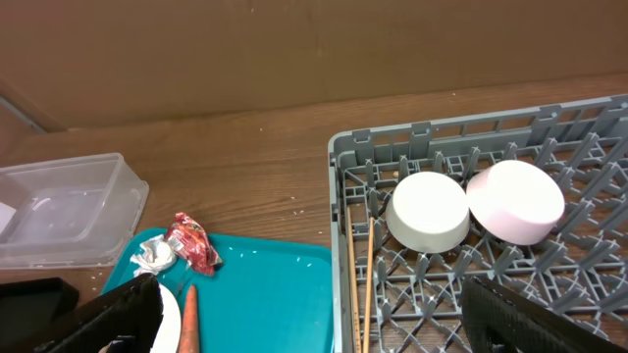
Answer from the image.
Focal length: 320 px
**Is the red wrapper narrow enough for fingers limited to a 3 inches opening?
a: No b: Yes**
b: Yes

**For a robot that picked up the red wrapper, which way would it carry it to reach the grey dish rack seen at <567, 136>, left or right in the frame?
a: right b: left**
a: right

**Seen from the wrist camera, is moving the grey dish rack seen at <567, 136> toward the small white bowl seen at <428, 209> a move to the right or to the left?
a: left b: right**
a: left

**Is the grey dish rack seen at <567, 136> located up or down from the small white bowl seen at <428, 209>, as seen in the picture?
a: down b: up**
b: up

